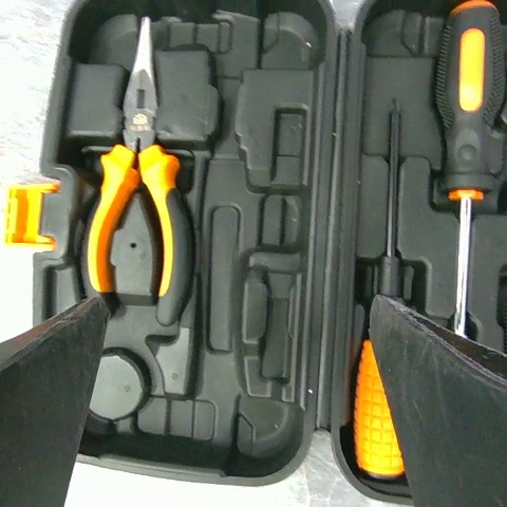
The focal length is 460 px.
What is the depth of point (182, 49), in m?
0.24
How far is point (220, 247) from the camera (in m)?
0.25
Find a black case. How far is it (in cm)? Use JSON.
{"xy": [281, 83], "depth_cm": 23.2}
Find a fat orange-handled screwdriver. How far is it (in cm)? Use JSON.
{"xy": [471, 78], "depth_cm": 21.5}
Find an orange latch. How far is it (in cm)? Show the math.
Location: (26, 194)
Edges: (29, 245), (33, 184)
Apparent span = sqrt((33 - 29)^2 + (245 - 184)^2) = 61 px
True span ≈ 3.5 cm
Distance = focal length * true span / apparent span = 460 * 3.5 / 61 = 26.4 cm
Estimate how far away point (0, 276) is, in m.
0.27
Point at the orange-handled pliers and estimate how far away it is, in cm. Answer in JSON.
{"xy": [157, 164], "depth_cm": 23.3}
